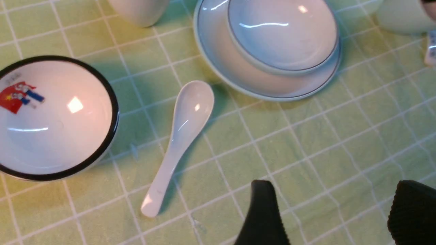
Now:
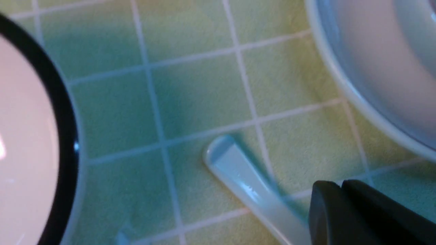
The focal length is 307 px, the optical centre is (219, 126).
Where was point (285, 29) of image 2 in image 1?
[191, 53]
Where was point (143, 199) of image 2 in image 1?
[139, 130]
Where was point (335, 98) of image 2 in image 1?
[217, 80]
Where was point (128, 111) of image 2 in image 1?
[126, 96]
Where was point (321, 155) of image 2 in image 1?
[214, 104]
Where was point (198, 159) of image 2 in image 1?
[160, 111]
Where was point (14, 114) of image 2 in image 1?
[82, 98]
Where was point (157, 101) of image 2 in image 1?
[138, 90]
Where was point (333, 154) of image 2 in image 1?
[219, 103]
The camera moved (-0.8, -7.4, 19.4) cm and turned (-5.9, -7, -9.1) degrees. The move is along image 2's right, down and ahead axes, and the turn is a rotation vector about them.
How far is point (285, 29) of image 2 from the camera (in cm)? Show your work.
Same point in image 1: (191, 53)
Lens distortion: small
With the camera's turn undone = (191, 53) rotated by (5.9, 7, 9.1) degrees = (243, 18)
Disparity in x = 243 - 285 = -42 px
Pixels from centre = 243 - 219 = 24 px
Depth = (focal length · move right - pixels from centre · move ahead) / disparity = (307 · (-0.8) - 24 · 19.4) / (-42) = (-245.6 - 465.6) / (-42) = -711.2 / (-42) = 16.9 cm
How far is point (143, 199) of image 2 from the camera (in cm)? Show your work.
Same point in image 1: (139, 130)
Lens distortion: small
With the camera's turn undone = (139, 130) rotated by (5.9, 7, 9.1) degrees = (180, 89)
Disparity in y = 89 - 199 = -110 px
Pixels from centre = 89 - 126 = -37 px
Depth = (focal length · move down - pixels from centre · move ahead) / disparity = (307 · (-7.4) - (-37) · 19.4) / (-110) = (-2271.8 - (-717.8)) / (-110) = -1554 / (-110) = 14.1 cm
